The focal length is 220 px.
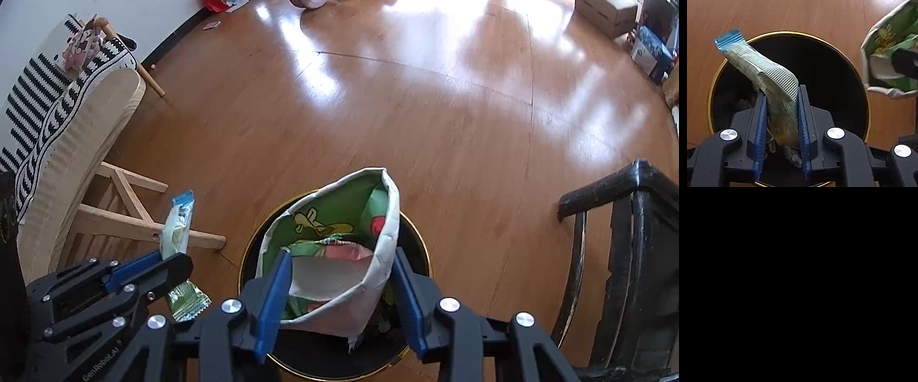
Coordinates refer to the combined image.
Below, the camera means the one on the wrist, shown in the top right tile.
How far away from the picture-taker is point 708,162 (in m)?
0.069

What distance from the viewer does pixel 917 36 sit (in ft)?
0.517

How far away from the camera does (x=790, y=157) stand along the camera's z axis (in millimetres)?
440

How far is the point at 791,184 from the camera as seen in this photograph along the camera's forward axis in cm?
30.4

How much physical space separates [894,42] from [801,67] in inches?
9.98

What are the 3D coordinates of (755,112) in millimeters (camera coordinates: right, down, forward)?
(-22, 10, 102)

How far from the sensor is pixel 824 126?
0.096 meters

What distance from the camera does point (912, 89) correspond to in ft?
0.490

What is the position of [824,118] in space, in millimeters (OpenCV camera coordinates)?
(10, 12, 101)

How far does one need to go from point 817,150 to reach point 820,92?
1.151 ft

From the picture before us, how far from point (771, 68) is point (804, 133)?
50 mm

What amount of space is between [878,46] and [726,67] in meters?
0.214

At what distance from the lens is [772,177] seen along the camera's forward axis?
330mm

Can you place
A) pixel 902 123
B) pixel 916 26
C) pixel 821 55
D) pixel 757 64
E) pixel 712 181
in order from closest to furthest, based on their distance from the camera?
pixel 712 181 → pixel 757 64 → pixel 916 26 → pixel 821 55 → pixel 902 123

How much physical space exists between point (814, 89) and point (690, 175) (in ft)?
1.238

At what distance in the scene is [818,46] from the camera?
13.69 inches

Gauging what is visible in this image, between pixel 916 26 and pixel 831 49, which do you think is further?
pixel 831 49

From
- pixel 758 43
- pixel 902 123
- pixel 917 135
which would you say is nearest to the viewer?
pixel 758 43

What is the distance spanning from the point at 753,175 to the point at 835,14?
0.691m

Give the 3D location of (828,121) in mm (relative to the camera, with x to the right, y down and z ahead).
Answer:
(12, 13, 100)

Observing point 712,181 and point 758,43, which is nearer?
point 712,181

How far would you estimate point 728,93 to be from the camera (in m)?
0.343

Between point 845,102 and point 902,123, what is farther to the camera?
point 902,123
